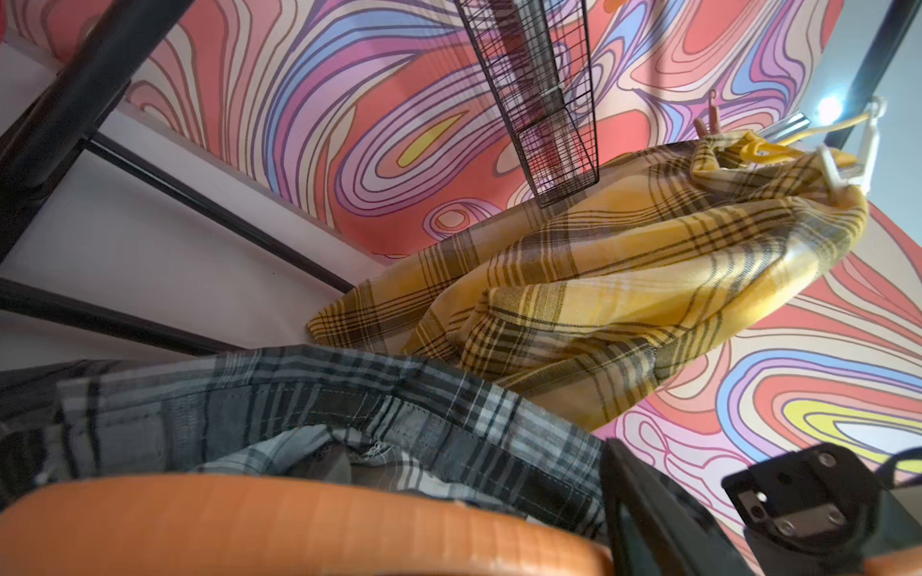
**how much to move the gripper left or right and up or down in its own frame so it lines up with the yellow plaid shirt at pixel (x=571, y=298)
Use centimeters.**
right: 8.6 cm; down: 3.6 cm

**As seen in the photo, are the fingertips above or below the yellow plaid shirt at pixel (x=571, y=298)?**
below

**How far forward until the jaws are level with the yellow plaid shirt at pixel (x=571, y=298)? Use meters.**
0.160 m

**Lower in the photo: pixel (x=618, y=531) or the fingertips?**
pixel (x=618, y=531)

